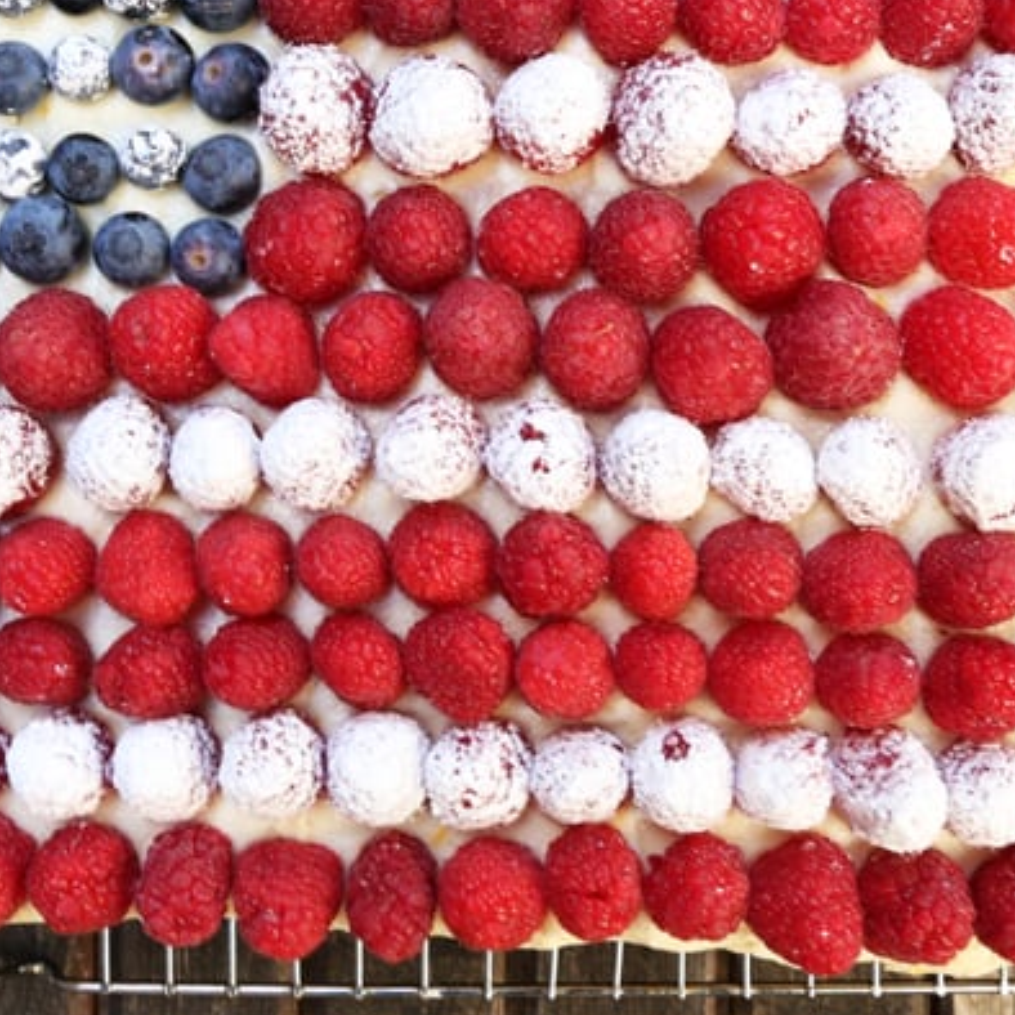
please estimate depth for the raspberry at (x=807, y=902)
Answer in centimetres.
28.7 cm
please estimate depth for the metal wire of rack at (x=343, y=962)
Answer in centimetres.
34.2 cm
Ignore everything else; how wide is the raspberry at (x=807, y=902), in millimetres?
21 mm
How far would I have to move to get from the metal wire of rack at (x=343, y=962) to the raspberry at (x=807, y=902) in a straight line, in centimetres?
11.4 cm
